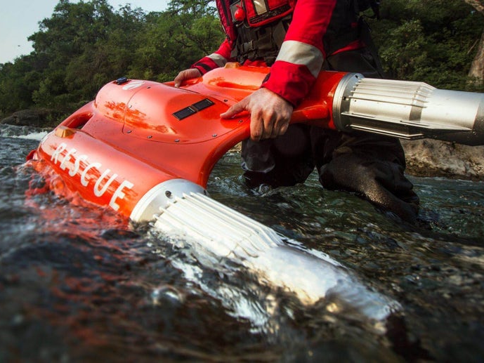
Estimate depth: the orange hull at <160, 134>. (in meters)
The camera is 0.945 m from the orange hull at <160, 134>.
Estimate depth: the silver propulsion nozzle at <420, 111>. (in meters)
The camera is 0.808 m from the silver propulsion nozzle at <420, 111>.
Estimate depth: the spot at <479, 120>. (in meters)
The camera is 0.767 m from the spot at <479, 120>.
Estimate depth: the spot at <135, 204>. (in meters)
The camera is 0.707 m from the spot at <135, 204>.
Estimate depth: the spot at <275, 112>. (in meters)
The camera is 0.882 m from the spot at <275, 112>.
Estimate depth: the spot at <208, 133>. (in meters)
The camera is 0.929 m from the spot at <208, 133>.
